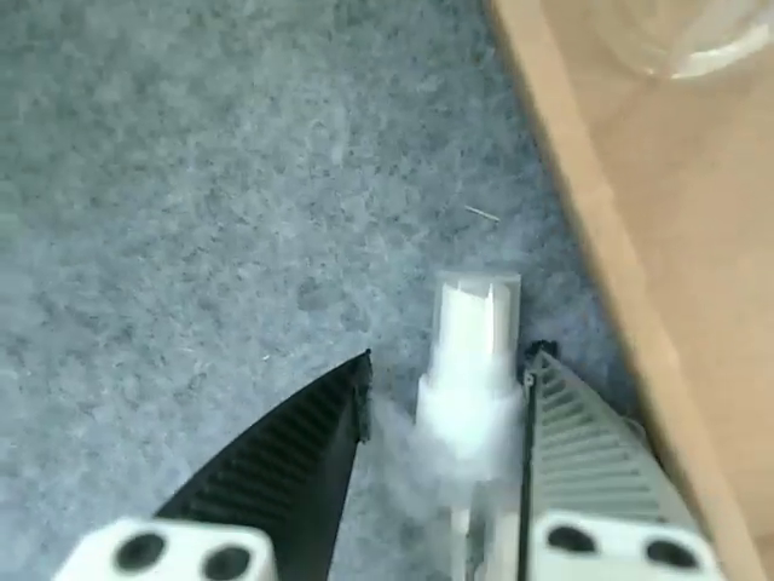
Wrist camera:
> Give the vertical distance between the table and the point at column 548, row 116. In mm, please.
40 mm
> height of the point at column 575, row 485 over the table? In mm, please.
40 mm
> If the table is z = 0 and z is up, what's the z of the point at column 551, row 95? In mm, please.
40 mm
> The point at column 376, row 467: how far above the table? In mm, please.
0 mm
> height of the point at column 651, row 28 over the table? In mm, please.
0 mm
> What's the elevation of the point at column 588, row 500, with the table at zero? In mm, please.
44 mm
